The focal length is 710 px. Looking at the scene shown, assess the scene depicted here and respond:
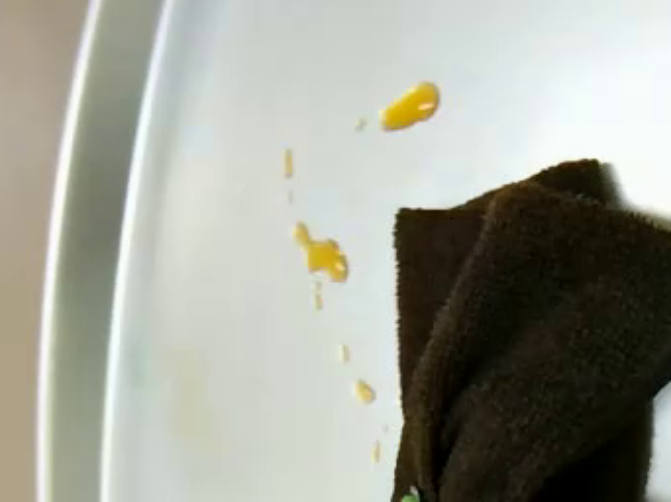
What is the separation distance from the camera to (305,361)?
23.0 centimetres

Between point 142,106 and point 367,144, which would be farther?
point 142,106

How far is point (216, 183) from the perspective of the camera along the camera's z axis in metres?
0.256

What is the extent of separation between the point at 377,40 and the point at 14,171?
235mm

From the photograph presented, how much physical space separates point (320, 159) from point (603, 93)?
92 millimetres

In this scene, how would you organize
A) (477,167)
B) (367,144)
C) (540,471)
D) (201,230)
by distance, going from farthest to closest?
1. (201,230)
2. (367,144)
3. (477,167)
4. (540,471)

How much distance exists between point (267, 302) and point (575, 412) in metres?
0.135

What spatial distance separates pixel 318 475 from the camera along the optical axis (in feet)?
0.744

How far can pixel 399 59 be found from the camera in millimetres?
211

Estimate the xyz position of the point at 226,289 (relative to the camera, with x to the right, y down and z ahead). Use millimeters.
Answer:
(-39, 13, 252)

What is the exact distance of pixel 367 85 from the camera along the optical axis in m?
0.217

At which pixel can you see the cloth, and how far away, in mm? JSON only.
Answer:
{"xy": [562, 334], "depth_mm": 129}

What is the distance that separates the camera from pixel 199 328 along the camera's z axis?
0.260 metres

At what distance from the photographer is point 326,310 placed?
225mm

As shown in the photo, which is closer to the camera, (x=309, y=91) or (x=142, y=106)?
(x=309, y=91)

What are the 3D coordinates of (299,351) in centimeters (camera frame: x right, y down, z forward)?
(-1.2, 3.2, 23.1)

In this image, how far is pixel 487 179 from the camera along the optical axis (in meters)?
0.192

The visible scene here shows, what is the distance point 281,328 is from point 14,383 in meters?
0.205
